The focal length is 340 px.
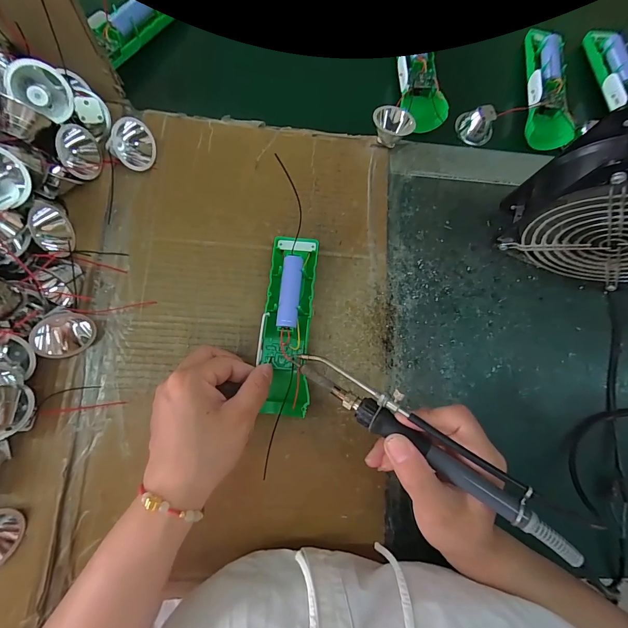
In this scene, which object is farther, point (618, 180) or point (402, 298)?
point (402, 298)

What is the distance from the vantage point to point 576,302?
0.343 metres

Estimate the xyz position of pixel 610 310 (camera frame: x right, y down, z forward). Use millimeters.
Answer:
(304, -3, 344)

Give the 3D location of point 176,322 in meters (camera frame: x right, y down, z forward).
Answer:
(-0.126, 0.008, 0.307)

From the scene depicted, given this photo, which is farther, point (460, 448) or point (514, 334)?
point (514, 334)

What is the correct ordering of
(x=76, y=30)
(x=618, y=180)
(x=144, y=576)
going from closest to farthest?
(x=144, y=576) < (x=618, y=180) < (x=76, y=30)

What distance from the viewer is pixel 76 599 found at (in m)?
0.185

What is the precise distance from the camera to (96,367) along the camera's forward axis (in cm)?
28.8

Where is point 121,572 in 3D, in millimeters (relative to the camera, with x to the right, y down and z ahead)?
(-106, 142, 185)

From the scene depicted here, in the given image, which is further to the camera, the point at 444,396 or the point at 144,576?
the point at 444,396

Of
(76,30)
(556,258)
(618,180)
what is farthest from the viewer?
(556,258)

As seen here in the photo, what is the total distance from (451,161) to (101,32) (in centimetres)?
36.3

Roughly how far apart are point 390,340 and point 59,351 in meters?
0.280

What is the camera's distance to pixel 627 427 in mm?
474

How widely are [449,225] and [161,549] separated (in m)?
0.356

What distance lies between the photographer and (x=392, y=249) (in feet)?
1.119

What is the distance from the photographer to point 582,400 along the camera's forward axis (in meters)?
0.330

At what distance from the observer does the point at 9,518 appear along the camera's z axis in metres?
0.248

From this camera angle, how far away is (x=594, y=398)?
0.333 meters

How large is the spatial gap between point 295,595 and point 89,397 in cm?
21.9

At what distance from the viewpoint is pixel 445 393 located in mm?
329

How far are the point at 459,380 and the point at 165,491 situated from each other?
0.268 metres

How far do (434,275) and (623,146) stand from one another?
0.162 m
